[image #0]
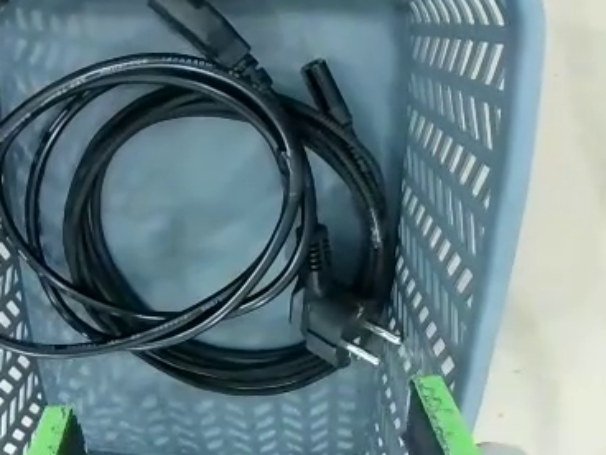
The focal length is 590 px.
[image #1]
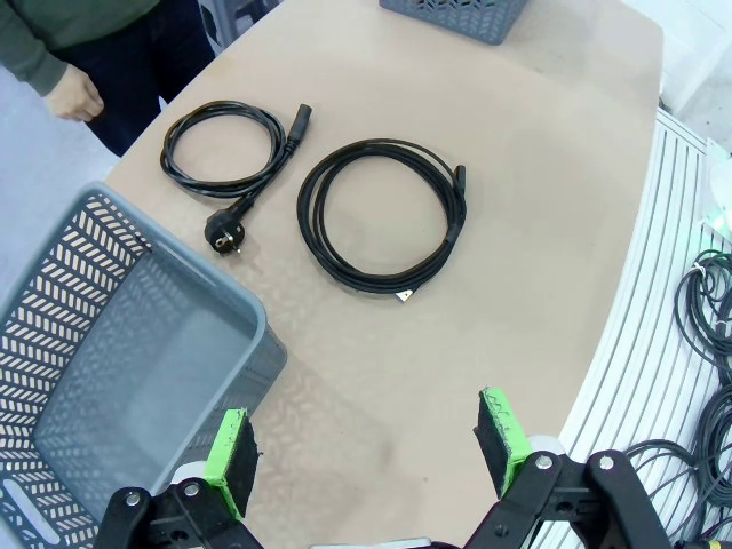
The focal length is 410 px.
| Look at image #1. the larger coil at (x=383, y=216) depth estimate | 41.5 cm |
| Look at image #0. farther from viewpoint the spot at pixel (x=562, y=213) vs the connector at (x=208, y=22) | The spot at pixel (x=562, y=213) |
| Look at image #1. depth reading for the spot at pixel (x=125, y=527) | 7.3 cm |
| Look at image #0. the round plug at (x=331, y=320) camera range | 29.2 cm |
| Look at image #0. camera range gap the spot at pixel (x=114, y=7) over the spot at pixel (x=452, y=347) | 4.8 cm |
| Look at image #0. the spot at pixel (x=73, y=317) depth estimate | 30.1 cm |
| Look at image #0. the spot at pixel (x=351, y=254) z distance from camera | 30.3 cm |
